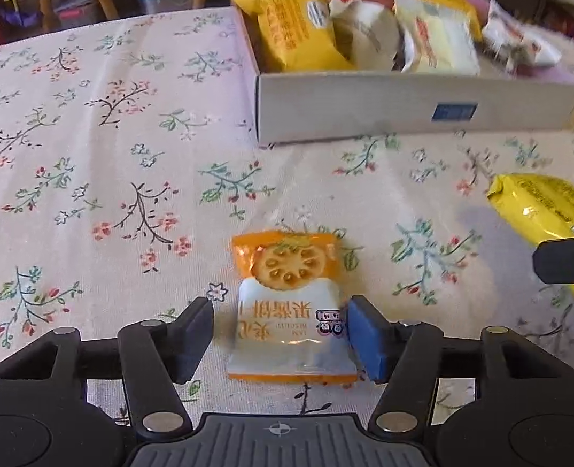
From the lens, the spot at column 14, row 443 is about 4.7 centimeters away.
From the lens, the spot at column 224, row 369 is about 15.1 centimeters away.
From the lens, the spot at column 61, row 255 is about 18.0 centimeters away.
From the lens, the spot at column 198, row 245 is about 18.8 centimeters away.
From the lens, the spot at column 175, row 165 is about 21.9 centimeters away.
From the lens, the spot at column 18, row 259 is about 17.7 centimeters away.
Relative to the camera, the spot at column 528, row 52 sits at a depth of 24.8 centimeters.
Taking depth into account, the spot at column 175, row 165 and the spot at column 14, row 443 are 18.8 centimeters apart.
